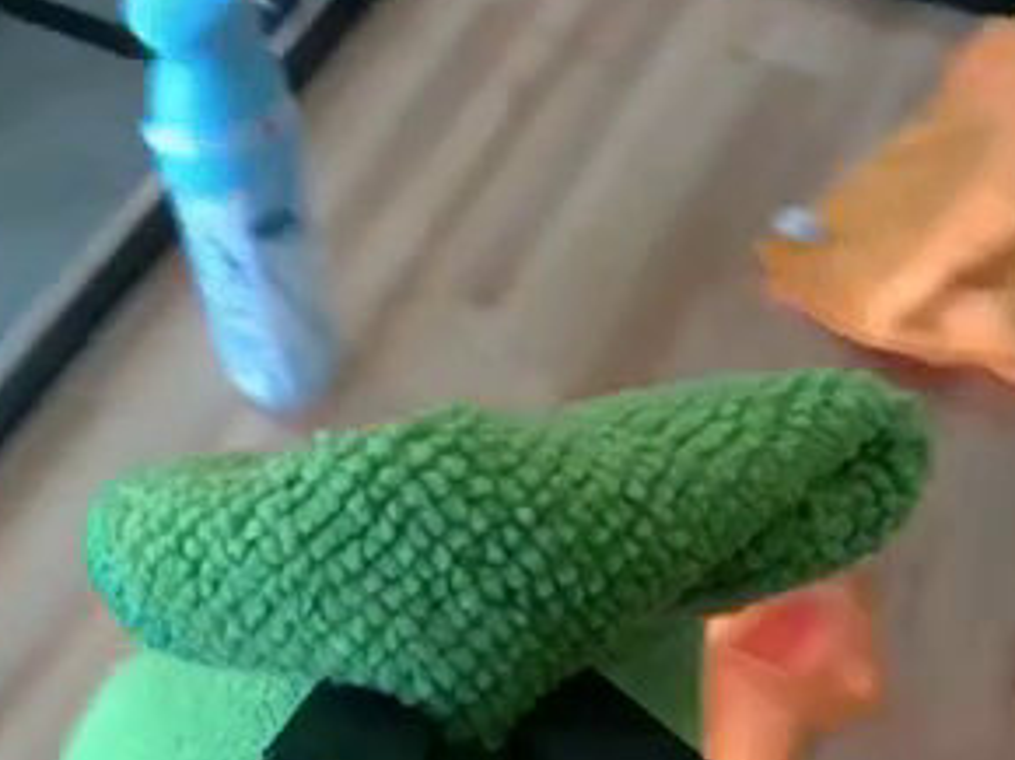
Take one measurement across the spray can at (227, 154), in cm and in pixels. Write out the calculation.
Physical size ~ 5.8 cm
Opposite edges: (158, 168), (299, 141)
Size in pixels = sqrt((299 - 158)**2 + (168 - 141)**2) = 144 px
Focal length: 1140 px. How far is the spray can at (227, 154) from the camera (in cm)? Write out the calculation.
Depth = focal length * physical size / size in pixels = 1140 * 5.8 / 144 = 45.9 cm
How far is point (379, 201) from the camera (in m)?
0.652
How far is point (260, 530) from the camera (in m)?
0.092
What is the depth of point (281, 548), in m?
0.091
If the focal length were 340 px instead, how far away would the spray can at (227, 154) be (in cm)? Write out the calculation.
Depth = focal length * physical size / size in pixels = 340 * 5.8 / 144 = 13.7 cm
